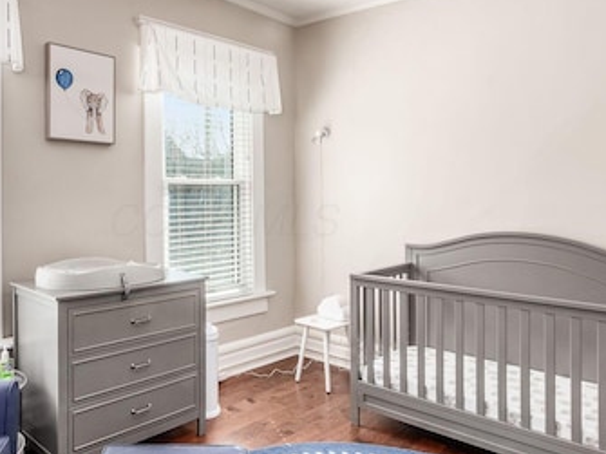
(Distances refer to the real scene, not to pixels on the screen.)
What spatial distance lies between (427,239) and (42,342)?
242 cm

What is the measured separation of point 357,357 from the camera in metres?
2.97

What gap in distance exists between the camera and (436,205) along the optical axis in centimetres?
355

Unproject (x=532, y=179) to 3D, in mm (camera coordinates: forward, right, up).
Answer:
(3237, 1263, 270)

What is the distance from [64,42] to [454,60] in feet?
7.61

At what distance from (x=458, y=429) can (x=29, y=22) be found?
287 centimetres

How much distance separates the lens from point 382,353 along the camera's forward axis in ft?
9.86

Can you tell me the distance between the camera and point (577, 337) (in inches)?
93.4

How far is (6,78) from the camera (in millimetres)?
2352

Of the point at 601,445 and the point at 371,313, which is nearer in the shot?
the point at 601,445

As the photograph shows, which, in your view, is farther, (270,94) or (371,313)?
(270,94)

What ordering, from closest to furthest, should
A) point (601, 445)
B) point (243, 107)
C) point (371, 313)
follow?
1. point (601, 445)
2. point (371, 313)
3. point (243, 107)

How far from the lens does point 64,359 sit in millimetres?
2077

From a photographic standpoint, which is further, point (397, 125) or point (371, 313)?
point (397, 125)

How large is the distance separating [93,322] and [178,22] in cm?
196

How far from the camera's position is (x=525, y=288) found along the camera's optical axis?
3205mm

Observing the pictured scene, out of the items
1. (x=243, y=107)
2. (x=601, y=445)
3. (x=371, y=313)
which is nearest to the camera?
(x=601, y=445)

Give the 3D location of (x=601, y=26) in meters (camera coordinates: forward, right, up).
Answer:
(3.02, 1.52, 1.05)

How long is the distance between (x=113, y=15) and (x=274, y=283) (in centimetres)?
215

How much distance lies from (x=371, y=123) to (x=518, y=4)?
1.08 metres

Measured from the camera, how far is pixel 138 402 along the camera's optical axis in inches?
94.7

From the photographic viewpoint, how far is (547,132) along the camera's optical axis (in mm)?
3189

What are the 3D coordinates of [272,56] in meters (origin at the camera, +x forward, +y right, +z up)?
(3.80, -0.24, 1.22)
